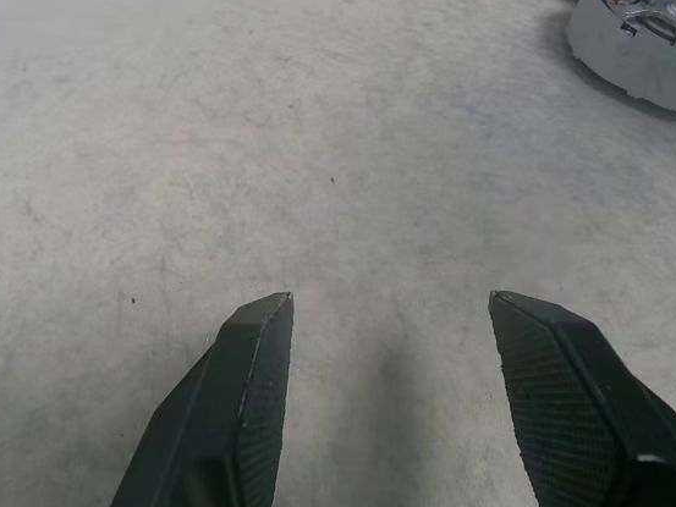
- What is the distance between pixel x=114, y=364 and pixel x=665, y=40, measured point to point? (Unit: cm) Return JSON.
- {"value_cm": 21.8}
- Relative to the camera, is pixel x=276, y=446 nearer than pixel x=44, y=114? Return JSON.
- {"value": true}
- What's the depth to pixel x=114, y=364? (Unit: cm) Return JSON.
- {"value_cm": 10.3}
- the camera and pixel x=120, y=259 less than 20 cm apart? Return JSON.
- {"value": true}
